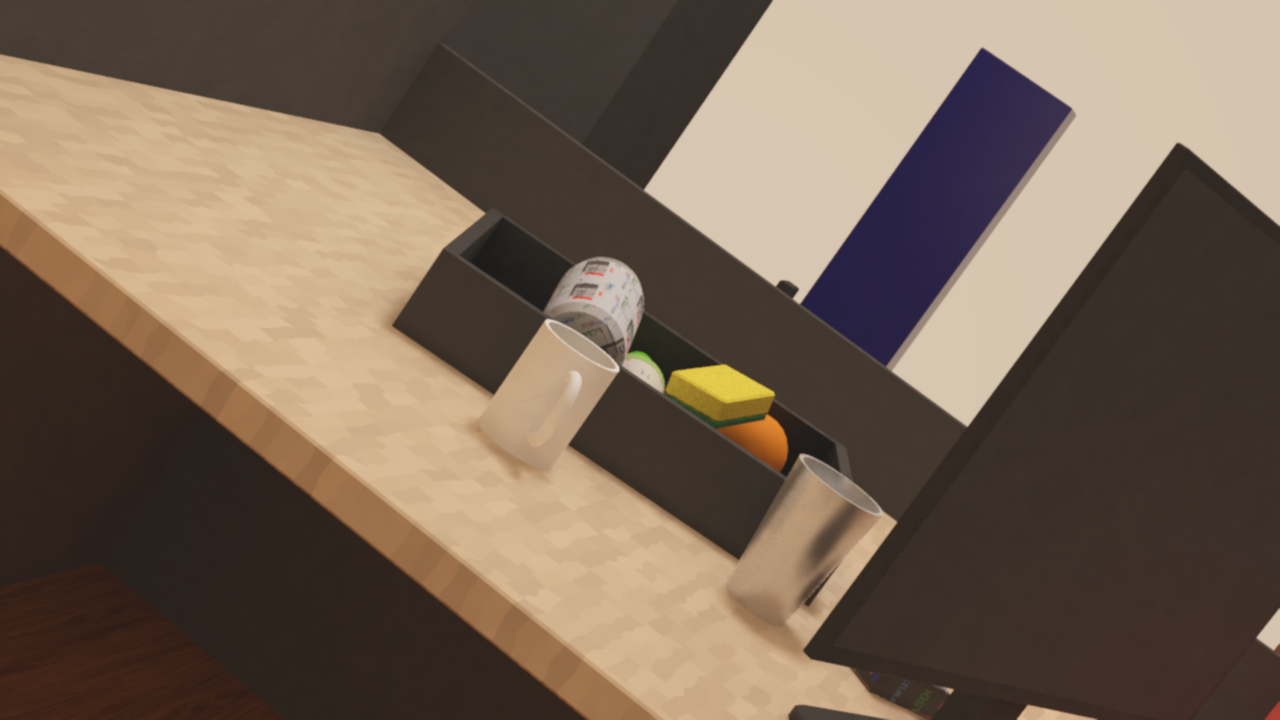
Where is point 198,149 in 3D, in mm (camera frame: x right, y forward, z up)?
(-375, 1688, 179)

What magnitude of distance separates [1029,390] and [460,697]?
1.317 m

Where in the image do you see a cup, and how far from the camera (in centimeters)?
(801, 540), 145.2 centimeters

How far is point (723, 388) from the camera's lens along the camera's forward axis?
5.532 feet

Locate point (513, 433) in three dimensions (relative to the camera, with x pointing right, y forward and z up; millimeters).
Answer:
(-92, 1450, -54)

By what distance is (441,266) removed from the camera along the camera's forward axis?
1.554 m

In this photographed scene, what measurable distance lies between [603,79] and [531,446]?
1.556m

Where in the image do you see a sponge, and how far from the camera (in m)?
[720,395], 1.665 m

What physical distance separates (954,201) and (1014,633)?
353.1 centimetres

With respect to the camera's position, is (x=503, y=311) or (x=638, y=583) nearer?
(x=638, y=583)

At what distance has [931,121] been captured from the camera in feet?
15.427

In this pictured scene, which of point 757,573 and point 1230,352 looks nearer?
point 1230,352

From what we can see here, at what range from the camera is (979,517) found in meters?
1.124

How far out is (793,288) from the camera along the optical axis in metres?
4.696

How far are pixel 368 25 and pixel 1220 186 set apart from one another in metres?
1.194

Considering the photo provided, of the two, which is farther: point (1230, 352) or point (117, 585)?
point (117, 585)

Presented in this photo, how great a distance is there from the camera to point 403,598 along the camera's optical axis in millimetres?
2286

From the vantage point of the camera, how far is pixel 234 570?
92.31 inches

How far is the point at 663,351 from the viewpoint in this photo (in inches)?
72.75
